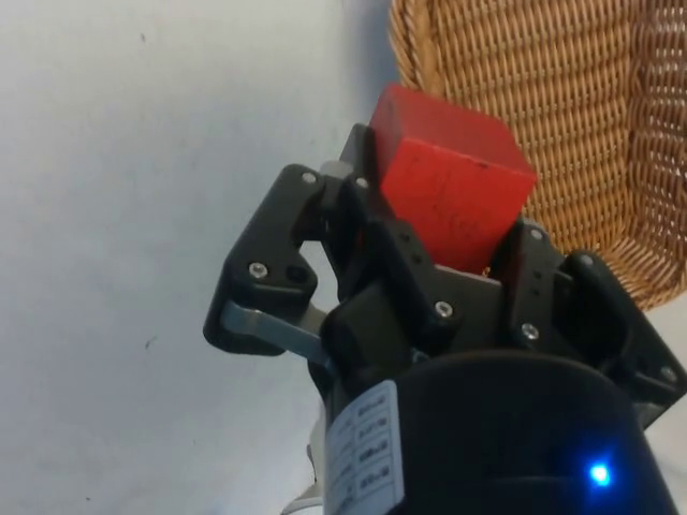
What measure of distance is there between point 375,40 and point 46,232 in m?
0.272

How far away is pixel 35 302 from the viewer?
1.681 ft

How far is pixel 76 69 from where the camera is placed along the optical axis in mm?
417

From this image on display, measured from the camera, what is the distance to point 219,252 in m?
0.502

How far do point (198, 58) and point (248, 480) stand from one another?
0.418 m

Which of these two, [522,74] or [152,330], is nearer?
[522,74]

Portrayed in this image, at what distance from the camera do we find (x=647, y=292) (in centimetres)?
50.1

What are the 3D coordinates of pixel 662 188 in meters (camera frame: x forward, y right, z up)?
(0.466, 0.224, 0.057)

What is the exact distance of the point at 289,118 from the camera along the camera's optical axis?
1.466ft

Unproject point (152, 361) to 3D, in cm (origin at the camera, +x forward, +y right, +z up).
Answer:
(55.7, -16.4, -7.8)

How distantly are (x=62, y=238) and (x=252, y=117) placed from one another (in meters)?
0.170

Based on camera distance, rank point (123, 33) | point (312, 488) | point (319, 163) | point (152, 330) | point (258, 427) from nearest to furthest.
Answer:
point (123, 33), point (319, 163), point (152, 330), point (258, 427), point (312, 488)

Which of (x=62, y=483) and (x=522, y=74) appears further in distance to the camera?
(x=62, y=483)

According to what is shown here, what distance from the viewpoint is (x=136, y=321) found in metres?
0.531

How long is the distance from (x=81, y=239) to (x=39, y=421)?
0.200 meters

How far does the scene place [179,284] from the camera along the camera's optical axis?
0.516 metres

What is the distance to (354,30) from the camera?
0.418 m

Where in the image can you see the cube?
(451, 193)
